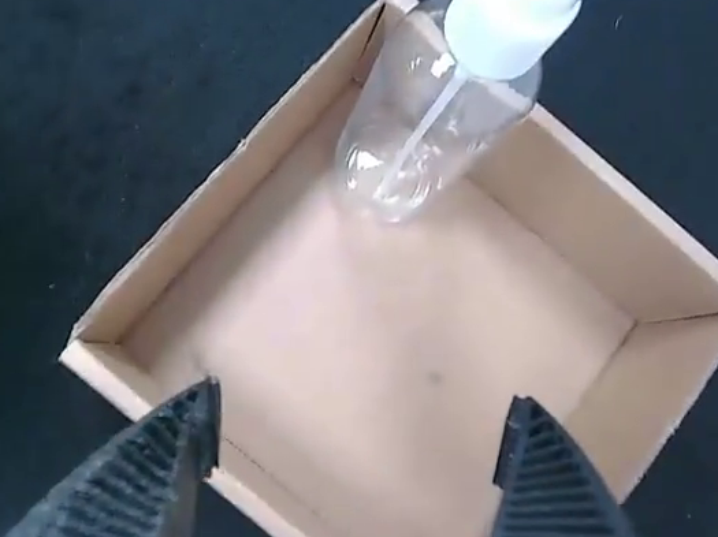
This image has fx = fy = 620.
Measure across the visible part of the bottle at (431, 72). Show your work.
True span ≈ 4.0 cm
Edges: (382, 48), (521, 118)
Span in the image = √((521 − 382)² + (118 − 48)²) = 156 px
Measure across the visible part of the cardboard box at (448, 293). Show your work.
True span ≈ 15.3 cm
Edges: (255, 519), (580, 141)
Span in the image = √((580 − 255)² + (519 − 141)²) = 499 px
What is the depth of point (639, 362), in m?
0.223
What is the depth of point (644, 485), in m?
0.240
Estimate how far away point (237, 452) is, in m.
0.222
